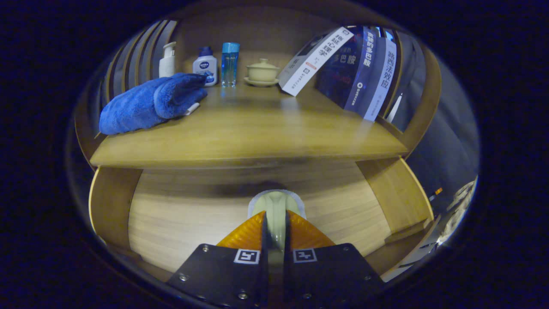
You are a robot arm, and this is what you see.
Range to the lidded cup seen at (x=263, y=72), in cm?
Looks like 25.0 cm.
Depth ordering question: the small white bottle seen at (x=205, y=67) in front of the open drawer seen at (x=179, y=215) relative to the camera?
No.
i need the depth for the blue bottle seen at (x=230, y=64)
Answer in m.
The camera is 0.236 m from the blue bottle seen at (x=230, y=64).
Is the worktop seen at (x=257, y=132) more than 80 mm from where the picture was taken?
Yes.
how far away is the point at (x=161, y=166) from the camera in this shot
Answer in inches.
The point at (x=161, y=166) sits about 3.8 in away.
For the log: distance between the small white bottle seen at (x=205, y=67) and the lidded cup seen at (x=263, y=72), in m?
Somewhere around 0.148 m.
